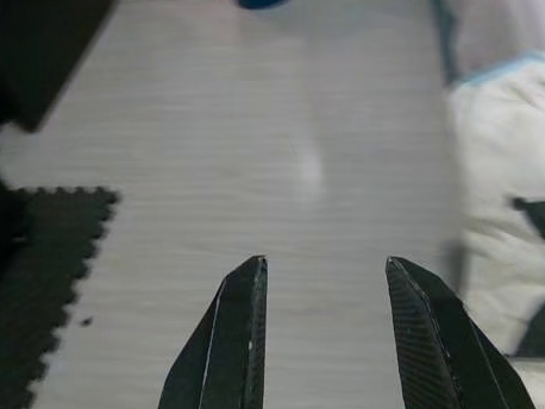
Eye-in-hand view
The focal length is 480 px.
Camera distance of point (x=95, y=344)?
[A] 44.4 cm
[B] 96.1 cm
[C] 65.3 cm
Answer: [B]
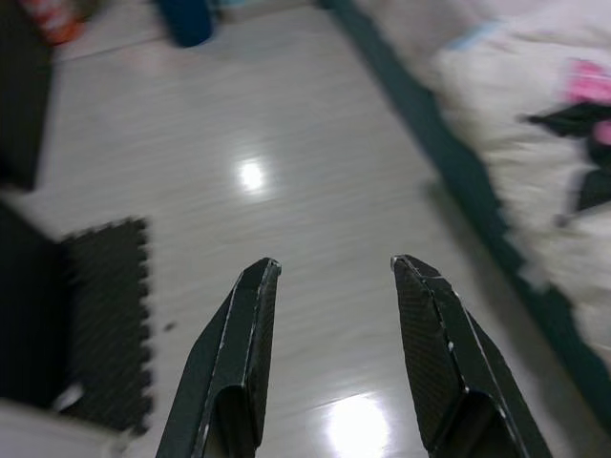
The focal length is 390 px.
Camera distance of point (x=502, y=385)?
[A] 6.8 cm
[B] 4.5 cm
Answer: [A]
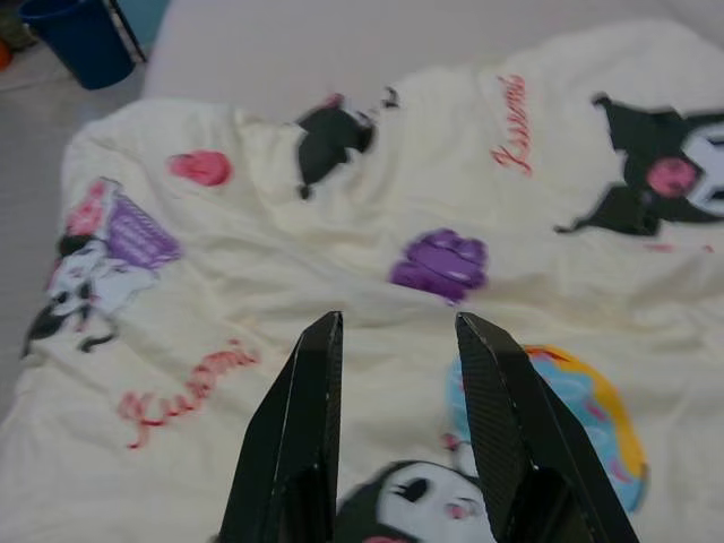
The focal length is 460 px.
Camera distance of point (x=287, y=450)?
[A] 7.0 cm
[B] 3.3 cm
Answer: [A]
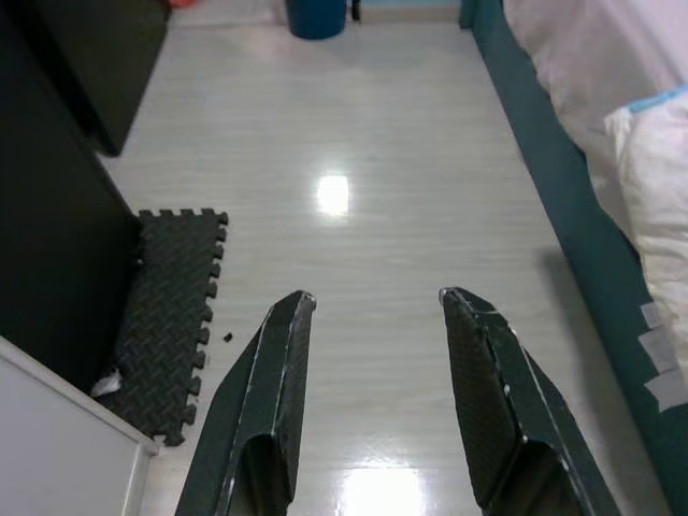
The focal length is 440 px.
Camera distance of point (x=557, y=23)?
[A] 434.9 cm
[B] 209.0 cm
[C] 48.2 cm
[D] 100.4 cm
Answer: [D]
